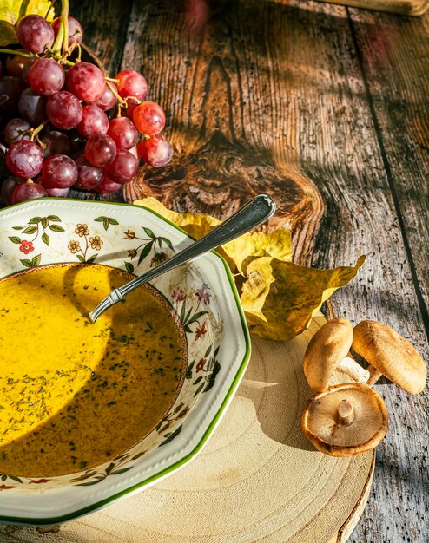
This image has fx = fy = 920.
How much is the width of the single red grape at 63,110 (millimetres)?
22
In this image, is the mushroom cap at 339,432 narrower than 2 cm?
no
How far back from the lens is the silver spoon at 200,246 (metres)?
0.537
